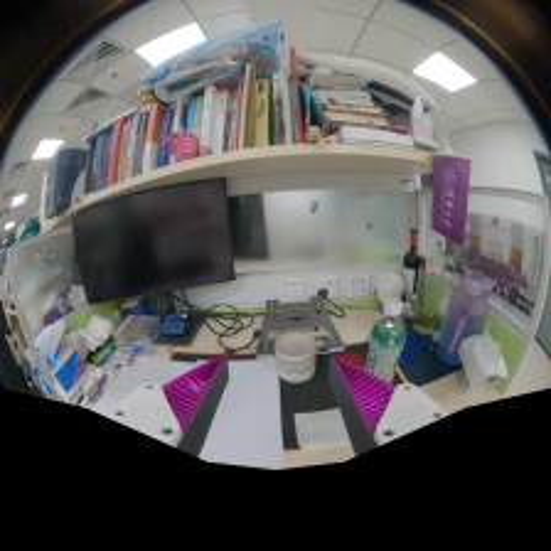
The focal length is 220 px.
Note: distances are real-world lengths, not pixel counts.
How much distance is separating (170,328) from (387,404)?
2.205 feet

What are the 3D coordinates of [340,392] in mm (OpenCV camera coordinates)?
(40, 72, 114)

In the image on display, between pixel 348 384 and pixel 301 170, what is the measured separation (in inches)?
23.78

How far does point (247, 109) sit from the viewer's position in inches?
15.02

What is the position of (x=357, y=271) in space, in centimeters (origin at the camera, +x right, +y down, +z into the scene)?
(27.3, -1.0, 68.6)

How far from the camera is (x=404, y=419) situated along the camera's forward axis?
0.206 feet

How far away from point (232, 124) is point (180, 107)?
0.575 ft

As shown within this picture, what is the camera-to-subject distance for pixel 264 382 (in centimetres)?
43.0

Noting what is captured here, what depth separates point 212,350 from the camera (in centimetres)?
56.4

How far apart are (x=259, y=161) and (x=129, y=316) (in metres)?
0.671

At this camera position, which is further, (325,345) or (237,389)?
(325,345)

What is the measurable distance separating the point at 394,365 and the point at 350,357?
0.633 feet

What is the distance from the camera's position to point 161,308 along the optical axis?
27.25 inches

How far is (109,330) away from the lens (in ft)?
1.735

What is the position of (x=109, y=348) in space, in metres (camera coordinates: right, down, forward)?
(-0.548, 0.241, 0.511)

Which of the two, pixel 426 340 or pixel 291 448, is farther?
pixel 426 340

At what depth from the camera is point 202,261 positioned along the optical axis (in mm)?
628

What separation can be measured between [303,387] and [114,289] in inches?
25.39

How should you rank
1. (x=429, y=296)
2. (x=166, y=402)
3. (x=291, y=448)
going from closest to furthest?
(x=166, y=402) < (x=291, y=448) < (x=429, y=296)

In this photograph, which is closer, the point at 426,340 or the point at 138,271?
the point at 426,340

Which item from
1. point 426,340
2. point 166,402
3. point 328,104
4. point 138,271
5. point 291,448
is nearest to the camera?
point 166,402

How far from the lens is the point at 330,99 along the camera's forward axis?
0.355 m

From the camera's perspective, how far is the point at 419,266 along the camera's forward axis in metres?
0.582
